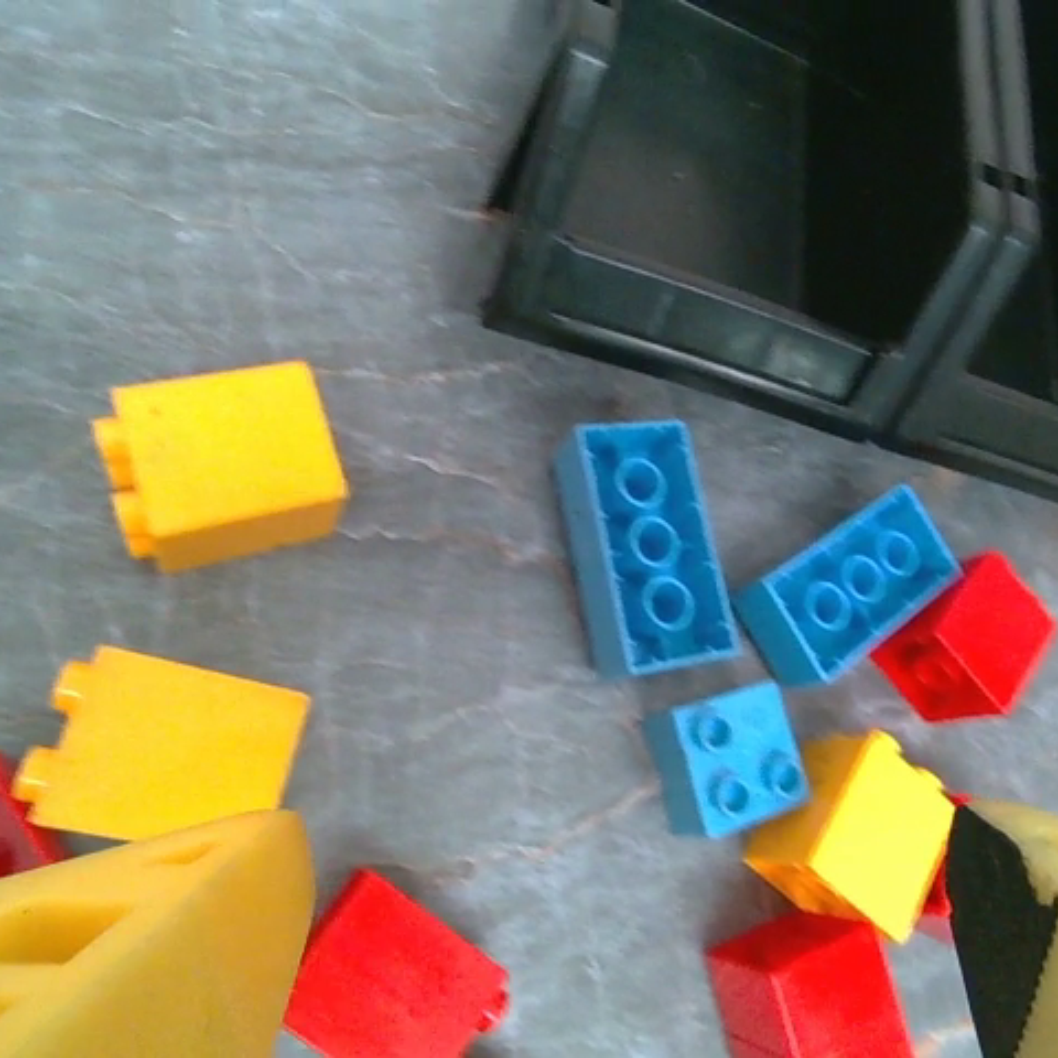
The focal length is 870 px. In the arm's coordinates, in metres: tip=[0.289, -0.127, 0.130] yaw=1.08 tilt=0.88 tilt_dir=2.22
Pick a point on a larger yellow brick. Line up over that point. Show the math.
Larger yellow brick: pixel (219, 461)
Going straight down, the gripper lands at: (391, 838)
Offset right in the picture ~ -0.047 m
Offset up in the picture ~ 0.073 m
Picture right, in the arm's axes = (cos(yaw), sin(yaw)) = (cos(1.08), sin(1.08)) = (0.471, 0.882)
Picture up, in the arm's axes = (-sin(yaw), cos(yaw)) = (-0.882, 0.471)
Move = offset right * picture right + offset up * picture up = -0.047 * (0.471, 0.882) + 0.073 * (-0.882, 0.471) = (-0.087, -0.007) m
Target = tip + move = (0.289, -0.127) + (-0.087, -0.007) = (0.202, -0.134) m
Length of the move = sqrt((-0.087)**2 + (-0.007)**2) = 0.087 m
Lined up before moving (within 0.02 m)? 0.087 >= 0.02, so no
